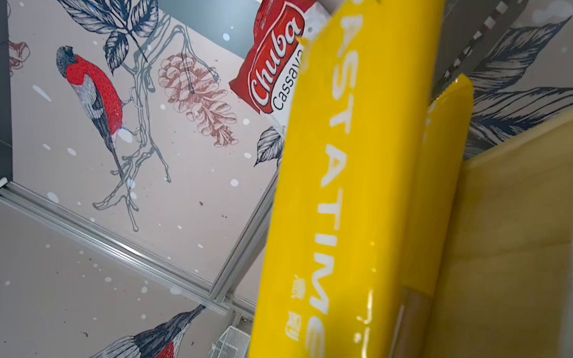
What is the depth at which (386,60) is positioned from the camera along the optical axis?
0.111 metres

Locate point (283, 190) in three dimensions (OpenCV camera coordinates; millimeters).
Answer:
(-1, 5, 164)

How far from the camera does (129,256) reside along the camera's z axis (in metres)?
0.850

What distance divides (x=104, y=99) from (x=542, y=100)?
71.7 cm

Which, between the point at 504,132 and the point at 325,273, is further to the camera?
the point at 504,132

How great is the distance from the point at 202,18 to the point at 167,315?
0.609 m

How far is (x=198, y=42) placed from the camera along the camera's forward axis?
0.565 metres

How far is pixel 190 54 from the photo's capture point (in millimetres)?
577

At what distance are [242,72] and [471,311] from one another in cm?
44.1

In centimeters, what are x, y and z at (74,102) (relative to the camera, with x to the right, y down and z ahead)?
(-39.7, -13.3, 68.3)

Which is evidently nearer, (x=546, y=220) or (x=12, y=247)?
(x=546, y=220)

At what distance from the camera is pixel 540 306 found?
5.48 inches

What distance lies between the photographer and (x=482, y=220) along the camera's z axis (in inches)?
7.59

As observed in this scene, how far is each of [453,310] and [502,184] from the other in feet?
0.238

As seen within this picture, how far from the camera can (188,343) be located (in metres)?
0.794

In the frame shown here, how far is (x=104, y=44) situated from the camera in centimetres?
60.5

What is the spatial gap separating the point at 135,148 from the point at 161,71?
17.6cm

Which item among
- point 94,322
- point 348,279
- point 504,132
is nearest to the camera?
point 348,279

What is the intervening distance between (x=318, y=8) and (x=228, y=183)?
0.367 m

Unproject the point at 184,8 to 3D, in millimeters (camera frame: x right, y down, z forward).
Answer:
(-150, -237, 541)

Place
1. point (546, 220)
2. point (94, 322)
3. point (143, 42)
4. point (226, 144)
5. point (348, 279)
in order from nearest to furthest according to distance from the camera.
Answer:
point (348, 279) → point (546, 220) → point (143, 42) → point (226, 144) → point (94, 322)

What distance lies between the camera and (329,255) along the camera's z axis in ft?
0.378

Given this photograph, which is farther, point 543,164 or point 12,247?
point 12,247
